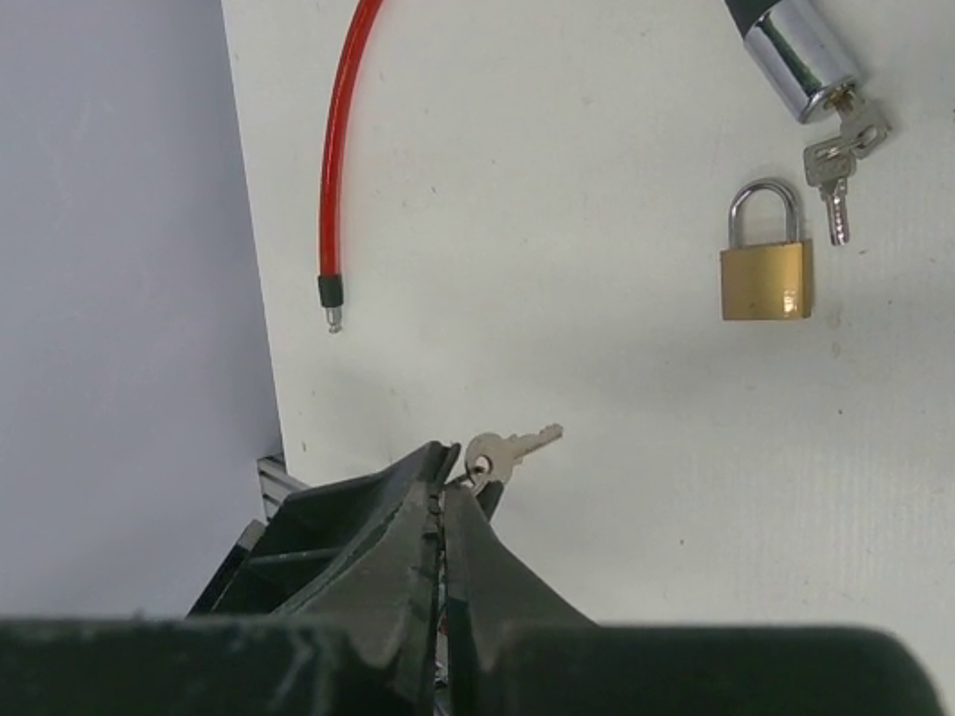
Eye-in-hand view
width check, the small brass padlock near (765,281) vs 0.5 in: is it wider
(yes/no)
yes
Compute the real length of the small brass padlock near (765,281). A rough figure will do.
2 in
